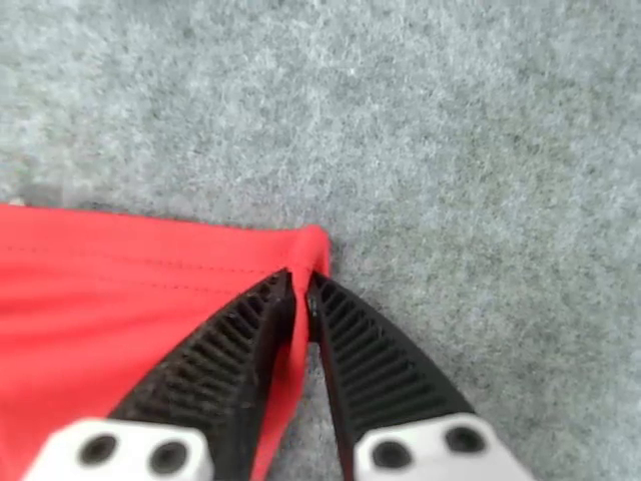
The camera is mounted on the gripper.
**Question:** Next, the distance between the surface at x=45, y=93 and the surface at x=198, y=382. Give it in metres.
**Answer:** About 0.082 metres.

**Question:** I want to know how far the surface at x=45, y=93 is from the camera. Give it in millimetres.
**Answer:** I'd estimate 114 millimetres.

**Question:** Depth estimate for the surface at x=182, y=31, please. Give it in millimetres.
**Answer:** Roughly 115 millimetres from the viewpoint.

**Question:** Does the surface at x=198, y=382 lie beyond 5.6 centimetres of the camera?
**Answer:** yep

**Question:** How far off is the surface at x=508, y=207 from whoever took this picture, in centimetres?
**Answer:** 13.2 centimetres from the camera.

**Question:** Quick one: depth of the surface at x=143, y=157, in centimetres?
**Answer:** Estimated at 11.9 centimetres.

